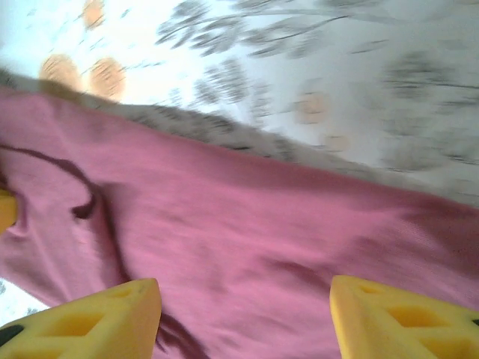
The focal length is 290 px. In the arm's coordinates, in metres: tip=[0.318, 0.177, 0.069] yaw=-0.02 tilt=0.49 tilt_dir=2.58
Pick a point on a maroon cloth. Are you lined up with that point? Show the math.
Maroon cloth: at (247, 224)
Going straight down, the gripper lands at: (288, 233)
Offset right in the image ≈ -0.021 m
Offset up in the image ≈ 0.002 m
Image right, in the arm's axes = (cos(yaw), sin(yaw)) = (cos(-0.02), sin(-0.02)) = (1.000, -0.020)
Image up, in the arm's axes = (-sin(yaw), cos(yaw)) = (0.020, 1.000)
Move = offset right · image right + offset up · image up = -0.021 · (1.000, -0.020) + 0.002 · (0.020, 1.000) = (-0.021, 0.002) m
Target = tip + move = (0.318, 0.177) + (-0.021, 0.002) = (0.297, 0.179) m
Length of the move = √((-0.021)² + 0.002²) = 0.021 m
Lined up (within 0.02 m)? 0.021 ≥ 0.02, so no
